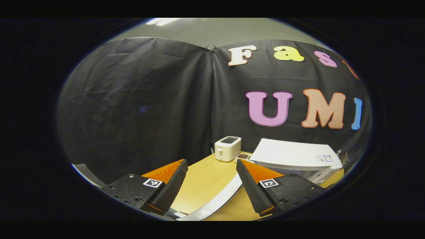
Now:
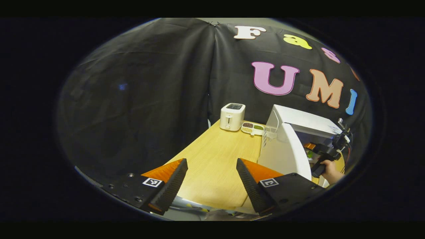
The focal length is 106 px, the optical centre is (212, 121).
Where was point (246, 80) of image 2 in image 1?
[243, 113]
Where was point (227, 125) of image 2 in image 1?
[219, 156]
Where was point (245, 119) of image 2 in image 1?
[242, 150]
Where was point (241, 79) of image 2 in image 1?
[237, 112]
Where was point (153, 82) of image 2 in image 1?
[158, 118]
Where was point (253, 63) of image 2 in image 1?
[247, 95]
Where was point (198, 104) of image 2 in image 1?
[199, 136]
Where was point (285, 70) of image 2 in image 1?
[277, 98]
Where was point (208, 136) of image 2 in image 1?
[201, 165]
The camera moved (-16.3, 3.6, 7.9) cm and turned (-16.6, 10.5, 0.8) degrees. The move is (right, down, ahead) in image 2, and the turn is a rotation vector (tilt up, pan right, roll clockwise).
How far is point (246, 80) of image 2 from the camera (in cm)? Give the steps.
Match in image 1: (243, 113)
Lens distortion: too large to triangulate
Depth ~ 69.0 cm
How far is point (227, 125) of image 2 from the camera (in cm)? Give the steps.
Match in image 1: (219, 156)
Lens distortion: too large to triangulate
Depth ~ 62.8 cm
